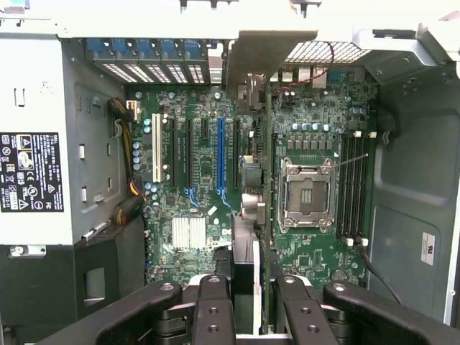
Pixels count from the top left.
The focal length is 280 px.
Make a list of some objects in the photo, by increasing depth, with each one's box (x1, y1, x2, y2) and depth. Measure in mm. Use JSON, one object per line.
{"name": "white heat sink", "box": [102, 63, 137, 83], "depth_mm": 279}
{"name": "white heat sink", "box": [285, 41, 370, 64], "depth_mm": 289}
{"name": "green motherboard", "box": [127, 71, 377, 290], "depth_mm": 371}
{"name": "white heat sink", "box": [172, 217, 206, 249], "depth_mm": 379}
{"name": "silver CPU socket", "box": [277, 157, 335, 233], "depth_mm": 379}

